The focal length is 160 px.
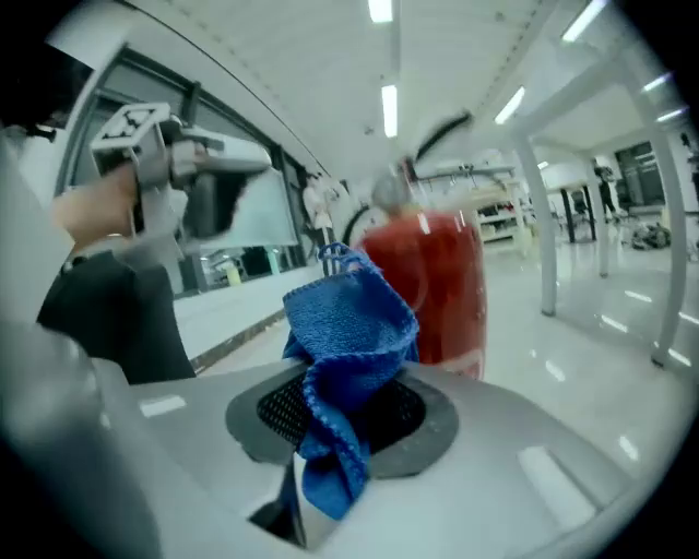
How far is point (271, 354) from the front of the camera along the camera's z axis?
786 mm

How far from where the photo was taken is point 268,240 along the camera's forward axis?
73.31 inches

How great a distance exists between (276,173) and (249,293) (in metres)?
2.082

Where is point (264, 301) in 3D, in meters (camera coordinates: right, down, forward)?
(-0.634, 0.199, 1.195)

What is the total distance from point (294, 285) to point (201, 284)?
33.32 inches

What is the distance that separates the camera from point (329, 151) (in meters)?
3.067

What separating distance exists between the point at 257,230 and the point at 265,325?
113.9cm

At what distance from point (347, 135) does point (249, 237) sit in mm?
2787

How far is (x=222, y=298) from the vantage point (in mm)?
867

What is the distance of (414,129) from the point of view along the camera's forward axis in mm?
2609

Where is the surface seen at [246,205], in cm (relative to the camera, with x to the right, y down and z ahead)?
(-111.4, -78.4, 158.9)

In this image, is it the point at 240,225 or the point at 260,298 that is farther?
the point at 240,225

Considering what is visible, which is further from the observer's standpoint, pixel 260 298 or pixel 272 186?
pixel 272 186

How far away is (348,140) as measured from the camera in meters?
2.807

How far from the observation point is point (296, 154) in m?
2.626

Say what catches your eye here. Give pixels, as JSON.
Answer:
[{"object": "blurred extinguisher", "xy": [443, 289]}, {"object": "cloth", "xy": [351, 328]}]

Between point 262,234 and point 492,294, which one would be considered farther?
point 262,234

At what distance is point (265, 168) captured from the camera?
169 mm
